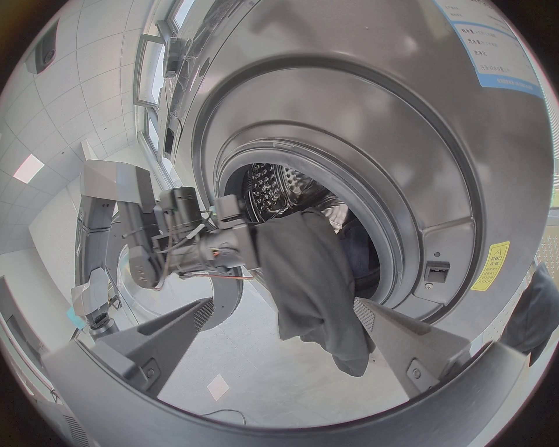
Who is nearer to the camera, pixel (191, 175) or pixel (359, 161)? Pixel (359, 161)
Camera-to-pixel (200, 182) range? Give it in cm. About 28.3 cm
Tell me the distance from the camera to pixel (183, 157). Give it in cm. About 26.2 cm
Report the depth value at pixel (184, 99). Give it in cm. About 14.7 cm
For this image, determine the depth of pixel (371, 204). Give it in cm. About 10.5 cm
Pixel (174, 153) is how far from the camera? Give it in cm. About 28.2 cm
How far are pixel (183, 157) and pixel (200, 182) from each other? Give it in cm. About 6.2 cm
